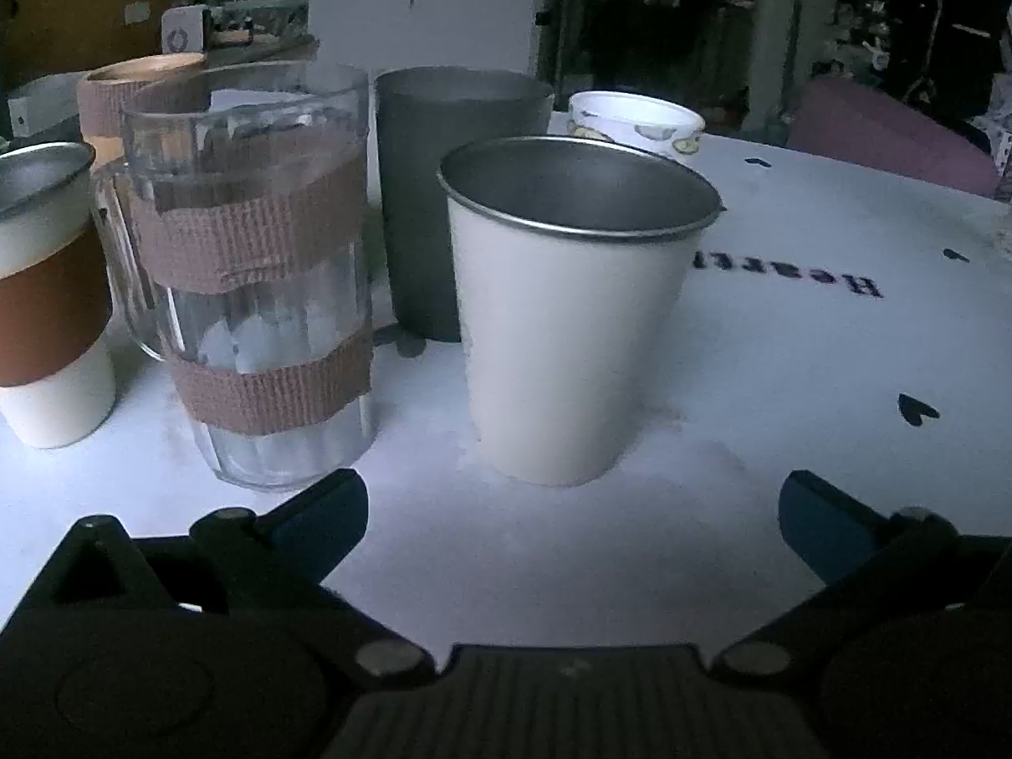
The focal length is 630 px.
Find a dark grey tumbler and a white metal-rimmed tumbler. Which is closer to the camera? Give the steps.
Dark grey tumbler: pixel (416, 200), depth: about 23.0 cm
White metal-rimmed tumbler: pixel (575, 322), depth: about 16.1 cm
Comparison: 16.1 < 23.0
Closer to the camera: white metal-rimmed tumbler
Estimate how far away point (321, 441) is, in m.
0.182
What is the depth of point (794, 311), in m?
0.330
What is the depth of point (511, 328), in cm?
16.7
